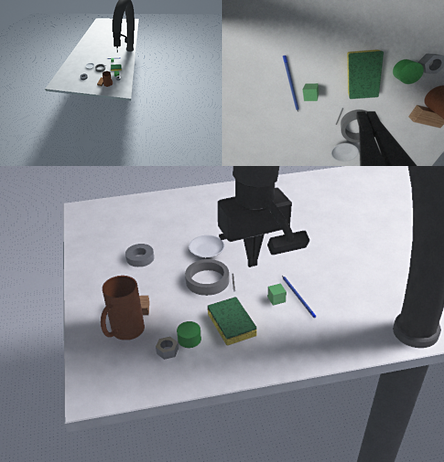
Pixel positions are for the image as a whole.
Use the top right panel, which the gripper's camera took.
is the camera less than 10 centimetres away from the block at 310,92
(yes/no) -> no
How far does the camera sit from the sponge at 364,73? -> 22.9 centimetres
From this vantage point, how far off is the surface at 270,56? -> 23.7 centimetres
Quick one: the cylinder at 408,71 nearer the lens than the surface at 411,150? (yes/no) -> yes
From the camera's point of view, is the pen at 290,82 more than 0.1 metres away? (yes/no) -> yes
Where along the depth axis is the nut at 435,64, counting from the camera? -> 24.2 centimetres
